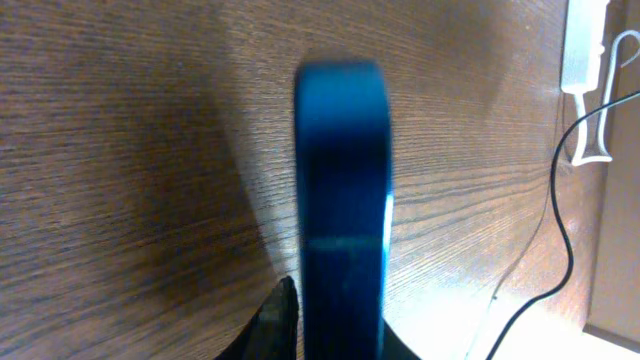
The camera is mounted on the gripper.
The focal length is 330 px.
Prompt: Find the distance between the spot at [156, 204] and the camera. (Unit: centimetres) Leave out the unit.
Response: 9.8

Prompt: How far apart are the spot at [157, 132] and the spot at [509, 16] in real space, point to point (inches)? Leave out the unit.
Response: 11.2

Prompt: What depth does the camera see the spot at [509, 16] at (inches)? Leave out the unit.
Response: 10.2

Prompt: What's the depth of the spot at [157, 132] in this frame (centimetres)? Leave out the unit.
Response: 9.6

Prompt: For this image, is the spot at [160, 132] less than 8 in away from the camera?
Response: Yes.

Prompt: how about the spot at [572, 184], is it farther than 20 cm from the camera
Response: Yes.

